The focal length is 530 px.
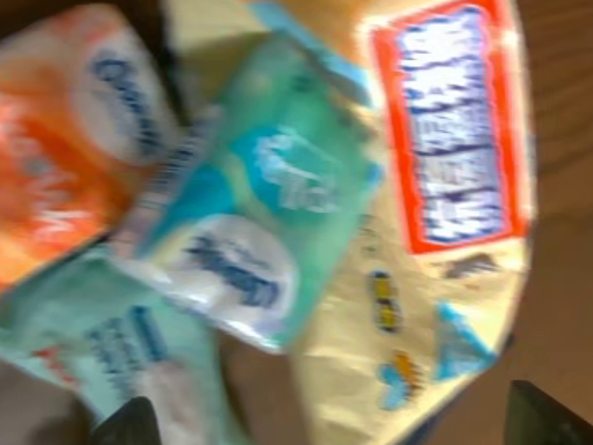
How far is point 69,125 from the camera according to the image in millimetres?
143

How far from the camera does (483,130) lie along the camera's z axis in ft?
0.590

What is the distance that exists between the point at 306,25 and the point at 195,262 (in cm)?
7.3

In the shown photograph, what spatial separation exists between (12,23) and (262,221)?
0.092 meters

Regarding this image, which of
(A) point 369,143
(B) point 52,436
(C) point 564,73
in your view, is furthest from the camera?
(C) point 564,73

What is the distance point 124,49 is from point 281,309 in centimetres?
8.4

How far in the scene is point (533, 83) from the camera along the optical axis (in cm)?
25.5

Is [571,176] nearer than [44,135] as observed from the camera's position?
No

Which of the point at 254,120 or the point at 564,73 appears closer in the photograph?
the point at 254,120

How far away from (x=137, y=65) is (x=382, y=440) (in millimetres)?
138

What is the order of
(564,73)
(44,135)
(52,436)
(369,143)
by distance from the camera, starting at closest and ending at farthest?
(44,135)
(369,143)
(52,436)
(564,73)

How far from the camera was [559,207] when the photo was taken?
0.284 metres

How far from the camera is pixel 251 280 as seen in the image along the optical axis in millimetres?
147

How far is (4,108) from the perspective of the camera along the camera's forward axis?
13.8 cm

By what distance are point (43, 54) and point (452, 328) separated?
15.4 cm

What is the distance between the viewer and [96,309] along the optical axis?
0.153m

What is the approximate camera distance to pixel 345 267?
17.7 centimetres

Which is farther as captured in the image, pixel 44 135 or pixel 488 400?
pixel 488 400

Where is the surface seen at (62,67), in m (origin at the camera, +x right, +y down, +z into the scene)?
(-0.061, -0.041, 0.142)

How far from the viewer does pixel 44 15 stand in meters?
0.158

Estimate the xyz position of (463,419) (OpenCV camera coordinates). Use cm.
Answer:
(9.2, 10.9, 28.2)

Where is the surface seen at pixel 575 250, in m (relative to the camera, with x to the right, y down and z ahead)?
(0.163, 0.017, 0.299)

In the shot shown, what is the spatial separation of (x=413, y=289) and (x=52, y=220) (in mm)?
116
